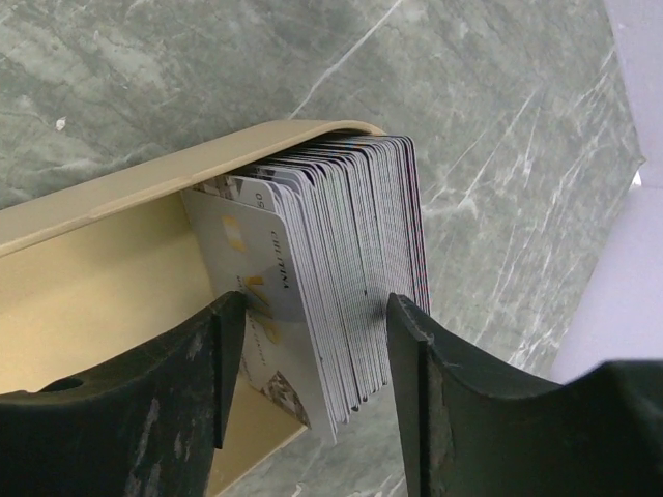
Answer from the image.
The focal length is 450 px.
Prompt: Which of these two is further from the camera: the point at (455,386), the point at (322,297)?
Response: The point at (322,297) is deeper.

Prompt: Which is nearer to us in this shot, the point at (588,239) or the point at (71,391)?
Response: Should be the point at (71,391).

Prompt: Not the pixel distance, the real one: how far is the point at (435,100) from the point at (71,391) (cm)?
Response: That's roughly 21.4 cm.

